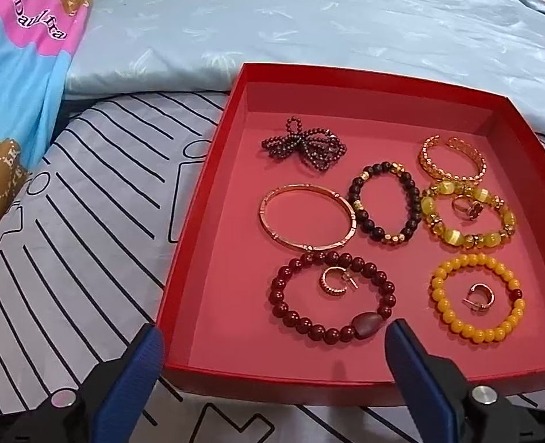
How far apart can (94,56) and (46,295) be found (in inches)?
10.57

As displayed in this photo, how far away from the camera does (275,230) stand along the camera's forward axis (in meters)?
0.218

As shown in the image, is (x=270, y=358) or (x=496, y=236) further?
(x=496, y=236)

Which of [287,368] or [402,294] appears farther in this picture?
[402,294]

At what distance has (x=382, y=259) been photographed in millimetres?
204

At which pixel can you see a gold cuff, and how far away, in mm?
(453, 158), 265 mm

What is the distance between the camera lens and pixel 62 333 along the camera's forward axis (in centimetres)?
17.1

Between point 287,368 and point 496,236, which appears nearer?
point 287,368

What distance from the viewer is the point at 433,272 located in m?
0.196

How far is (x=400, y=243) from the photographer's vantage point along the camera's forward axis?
211mm

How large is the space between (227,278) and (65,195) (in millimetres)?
153

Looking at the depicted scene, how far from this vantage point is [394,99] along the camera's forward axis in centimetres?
27.6

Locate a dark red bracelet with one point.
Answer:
(332, 302)

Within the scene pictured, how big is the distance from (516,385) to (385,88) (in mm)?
238

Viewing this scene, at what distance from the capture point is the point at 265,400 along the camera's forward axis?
0.478ft

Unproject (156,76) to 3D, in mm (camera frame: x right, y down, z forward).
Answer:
(-109, -137, 301)

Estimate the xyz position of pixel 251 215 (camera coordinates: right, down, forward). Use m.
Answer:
(-0.013, -0.004, 0.226)

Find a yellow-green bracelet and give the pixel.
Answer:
[467, 216]

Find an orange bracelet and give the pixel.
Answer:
[477, 299]

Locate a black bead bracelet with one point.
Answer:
(384, 205)

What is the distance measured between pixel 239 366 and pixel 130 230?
0.116 m

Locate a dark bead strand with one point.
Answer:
(306, 149)

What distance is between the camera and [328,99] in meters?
0.282
